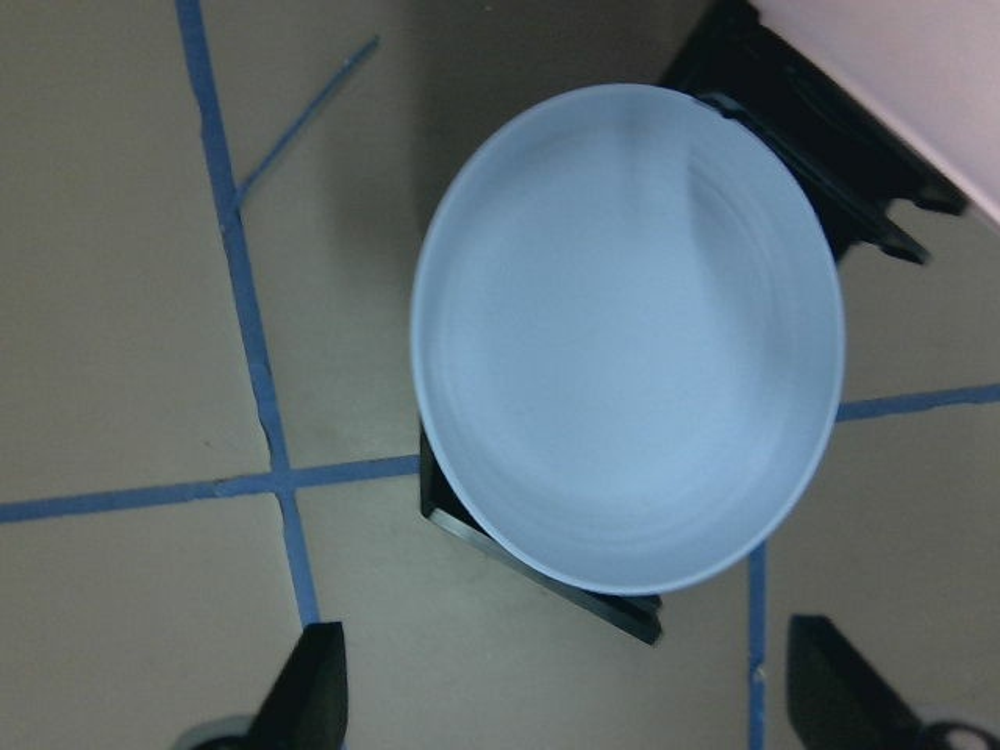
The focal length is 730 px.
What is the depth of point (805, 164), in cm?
27.8
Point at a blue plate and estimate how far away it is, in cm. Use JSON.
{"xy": [627, 328], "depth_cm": 32.6}
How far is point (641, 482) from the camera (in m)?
0.342
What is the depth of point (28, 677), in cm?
37.9
